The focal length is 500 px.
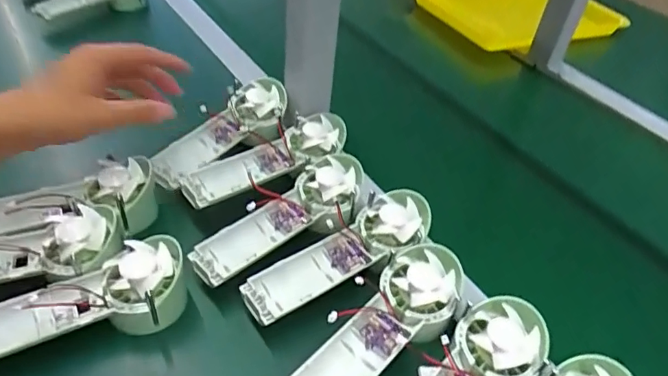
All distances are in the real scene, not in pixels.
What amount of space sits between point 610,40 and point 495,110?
0.700ft

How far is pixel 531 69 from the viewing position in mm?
787

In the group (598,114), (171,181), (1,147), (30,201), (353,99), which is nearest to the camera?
(1,147)

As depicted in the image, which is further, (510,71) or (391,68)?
(510,71)

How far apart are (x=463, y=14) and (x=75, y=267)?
3.012 feet

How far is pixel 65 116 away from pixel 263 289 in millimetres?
194

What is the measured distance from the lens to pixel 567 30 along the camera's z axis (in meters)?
0.750

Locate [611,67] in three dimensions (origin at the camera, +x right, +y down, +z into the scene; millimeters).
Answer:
(440, -191, 801)

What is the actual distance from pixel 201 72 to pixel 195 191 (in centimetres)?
34.5

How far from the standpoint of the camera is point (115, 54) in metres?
0.424

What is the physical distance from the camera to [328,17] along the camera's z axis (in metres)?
0.532

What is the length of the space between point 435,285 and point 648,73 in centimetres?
65.8

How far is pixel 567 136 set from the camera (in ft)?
2.662

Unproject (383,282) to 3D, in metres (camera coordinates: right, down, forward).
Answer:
(0.041, 0.077, 0.412)

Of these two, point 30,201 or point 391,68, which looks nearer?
point 30,201

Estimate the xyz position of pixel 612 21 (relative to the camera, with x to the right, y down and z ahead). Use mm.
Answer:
(489, -292, 887)

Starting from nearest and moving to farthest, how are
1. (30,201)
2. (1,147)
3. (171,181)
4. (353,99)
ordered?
1. (1,147)
2. (30,201)
3. (171,181)
4. (353,99)

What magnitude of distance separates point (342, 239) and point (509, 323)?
15.1 centimetres

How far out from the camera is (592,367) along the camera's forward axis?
1.162ft

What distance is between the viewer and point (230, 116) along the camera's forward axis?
0.556 metres

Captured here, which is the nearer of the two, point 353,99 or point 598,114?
point 353,99

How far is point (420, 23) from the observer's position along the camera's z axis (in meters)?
0.973

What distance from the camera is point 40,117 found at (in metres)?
0.351
